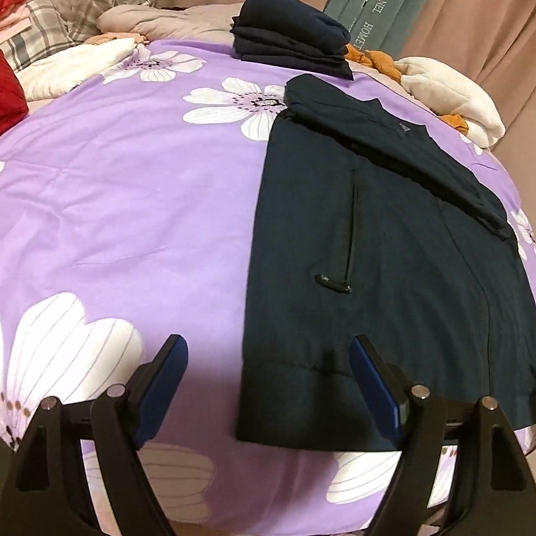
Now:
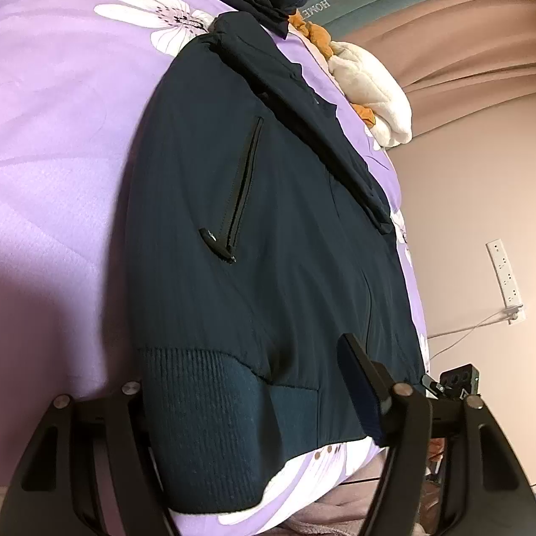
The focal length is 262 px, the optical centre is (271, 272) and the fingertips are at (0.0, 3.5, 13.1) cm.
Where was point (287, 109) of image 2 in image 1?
[377, 152]
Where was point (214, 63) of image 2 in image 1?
[301, 133]
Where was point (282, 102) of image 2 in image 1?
[370, 147]
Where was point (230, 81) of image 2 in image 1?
[320, 145]
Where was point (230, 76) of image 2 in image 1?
[318, 140]
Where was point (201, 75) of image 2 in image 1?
[293, 149]
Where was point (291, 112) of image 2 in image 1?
[381, 154]
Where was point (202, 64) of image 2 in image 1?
[292, 138]
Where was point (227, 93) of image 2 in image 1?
[320, 158]
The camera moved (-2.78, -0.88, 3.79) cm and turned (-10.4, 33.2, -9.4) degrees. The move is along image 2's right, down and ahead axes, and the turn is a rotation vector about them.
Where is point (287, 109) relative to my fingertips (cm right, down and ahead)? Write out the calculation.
In image 1: (377, 152)
Lens distortion: too large to triangulate
Estimated depth ≈ 26.7 cm
Right of the camera ≈ 2.0 cm
Down from the camera ≈ -19.4 cm
From the fingertips = (right, down, depth) - fingertips = (2.0, -19.4, 26.7) - (0.0, 3.5, 13.1) = (2.0, -22.9, 13.6) cm
Is that point where the fingertips would close? no
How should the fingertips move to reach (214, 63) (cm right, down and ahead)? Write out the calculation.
In image 1: (301, 133)
Lens distortion: too large to triangulate
Estimated depth ≈ 19.7 cm
Right of the camera ≈ -5.7 cm
Down from the camera ≈ -21.2 cm
From the fingertips = (right, down, depth) - fingertips = (-5.7, -21.2, 19.7) - (0.0, 3.5, 13.1) = (-5.7, -24.7, 6.6) cm
Is that point where the fingertips would close? no
